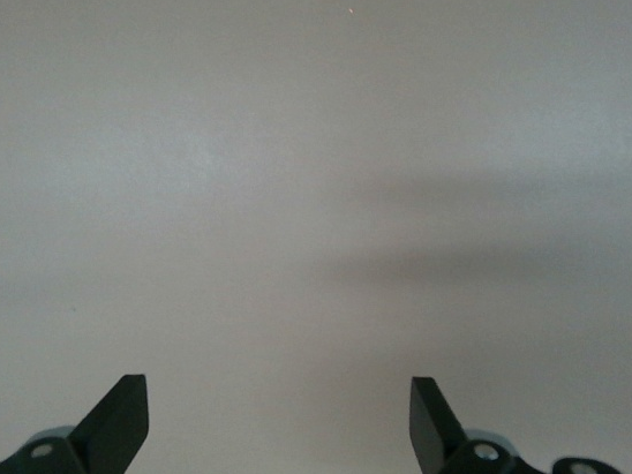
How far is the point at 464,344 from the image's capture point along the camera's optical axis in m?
0.552

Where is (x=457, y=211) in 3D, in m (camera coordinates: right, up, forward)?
(0.164, 0.030, 0.524)

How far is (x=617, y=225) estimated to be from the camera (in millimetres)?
521

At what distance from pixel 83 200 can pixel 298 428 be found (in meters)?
0.393

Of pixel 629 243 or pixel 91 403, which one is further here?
pixel 91 403

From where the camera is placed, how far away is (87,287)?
0.553 meters

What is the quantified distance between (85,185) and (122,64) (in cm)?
15.0

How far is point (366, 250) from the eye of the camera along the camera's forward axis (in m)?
0.535

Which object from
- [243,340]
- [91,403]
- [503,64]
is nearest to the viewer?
[503,64]

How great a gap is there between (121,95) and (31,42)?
120 mm

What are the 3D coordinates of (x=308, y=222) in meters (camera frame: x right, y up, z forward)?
(-0.009, 0.018, 0.531)

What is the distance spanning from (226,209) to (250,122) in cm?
10.5

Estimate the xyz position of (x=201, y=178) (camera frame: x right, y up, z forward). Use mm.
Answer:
(-136, 70, 526)

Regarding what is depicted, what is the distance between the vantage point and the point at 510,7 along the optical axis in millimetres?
488

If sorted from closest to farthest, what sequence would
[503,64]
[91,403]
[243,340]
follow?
[503,64], [243,340], [91,403]

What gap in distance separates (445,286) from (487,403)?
161 mm

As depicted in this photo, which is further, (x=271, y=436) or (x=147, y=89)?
(x=271, y=436)

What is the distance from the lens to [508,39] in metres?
0.492

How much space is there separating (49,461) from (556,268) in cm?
55.5

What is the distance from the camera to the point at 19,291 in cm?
55.5

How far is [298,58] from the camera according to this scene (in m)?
0.502

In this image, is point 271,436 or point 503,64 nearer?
point 503,64

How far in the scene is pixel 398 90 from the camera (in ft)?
1.656
